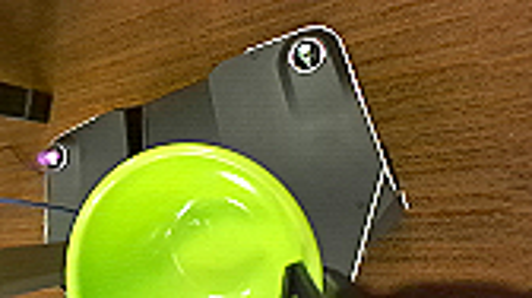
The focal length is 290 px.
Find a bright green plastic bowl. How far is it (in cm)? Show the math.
Position in the image: (191, 229)
Opposite edges: (77, 220), (305, 220)
Size in the image = 305 - 77 = 228 px
Physical size: about 11.6 cm
Depth = focal length * physical size / size in the image = 290 * 11.6 / 228 = 14.8 cm
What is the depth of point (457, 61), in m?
0.583
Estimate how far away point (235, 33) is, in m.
0.743
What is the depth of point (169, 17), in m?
0.825
